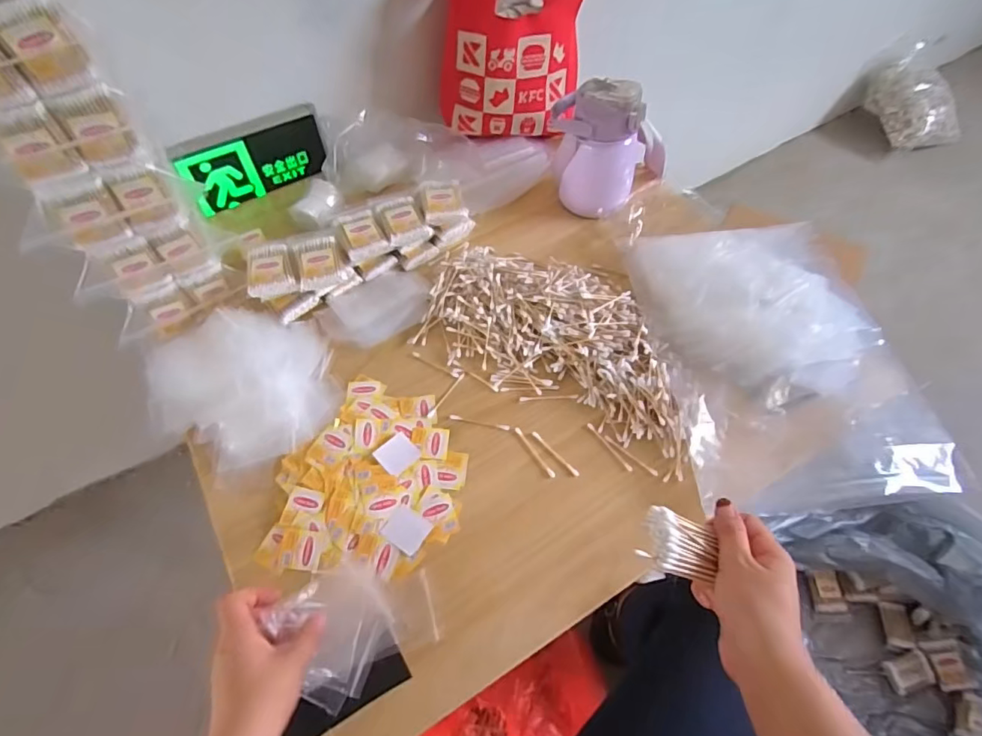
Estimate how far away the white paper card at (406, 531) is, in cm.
54.8
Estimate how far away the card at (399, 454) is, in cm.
58.4
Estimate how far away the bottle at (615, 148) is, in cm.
73.7
